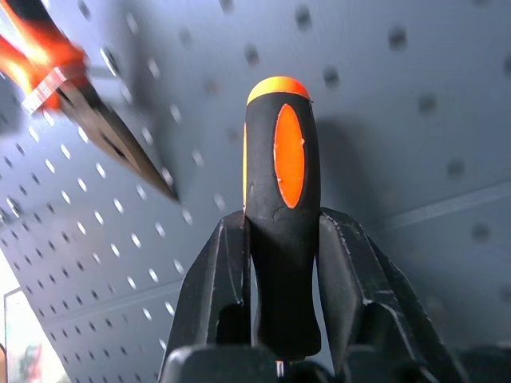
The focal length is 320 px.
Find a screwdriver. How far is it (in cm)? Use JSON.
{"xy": [279, 199], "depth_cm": 8.7}
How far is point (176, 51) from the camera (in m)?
0.15
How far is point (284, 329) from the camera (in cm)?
8.7
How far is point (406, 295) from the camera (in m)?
0.06
